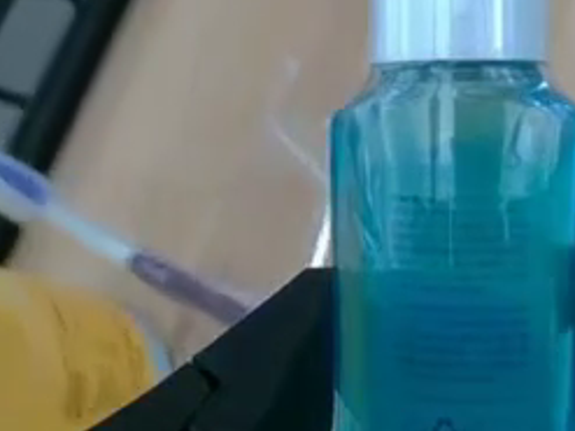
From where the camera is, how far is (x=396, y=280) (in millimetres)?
96

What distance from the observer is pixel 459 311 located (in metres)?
0.093

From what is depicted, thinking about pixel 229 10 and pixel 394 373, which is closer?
pixel 394 373

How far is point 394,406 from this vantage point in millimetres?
99

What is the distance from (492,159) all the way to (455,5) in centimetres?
1.9

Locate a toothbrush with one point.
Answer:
(80, 236)

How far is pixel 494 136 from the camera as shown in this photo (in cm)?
8.9

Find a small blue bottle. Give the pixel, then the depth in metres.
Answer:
(462, 273), 0.092 metres

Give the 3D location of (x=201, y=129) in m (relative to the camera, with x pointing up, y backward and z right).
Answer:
(0.046, -0.408, -0.044)

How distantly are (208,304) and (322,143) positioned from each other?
0.096 meters

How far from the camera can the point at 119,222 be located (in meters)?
0.409

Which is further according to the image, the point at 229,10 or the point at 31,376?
the point at 229,10

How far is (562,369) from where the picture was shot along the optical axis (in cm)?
9.4

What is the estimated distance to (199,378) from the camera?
0.245 feet

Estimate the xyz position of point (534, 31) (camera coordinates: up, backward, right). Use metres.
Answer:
(0.024, -0.093, 0.032)

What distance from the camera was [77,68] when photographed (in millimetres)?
436

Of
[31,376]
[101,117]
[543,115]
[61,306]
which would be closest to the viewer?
[543,115]

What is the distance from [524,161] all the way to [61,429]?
243 mm

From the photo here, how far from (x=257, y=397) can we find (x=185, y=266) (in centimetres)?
31.9
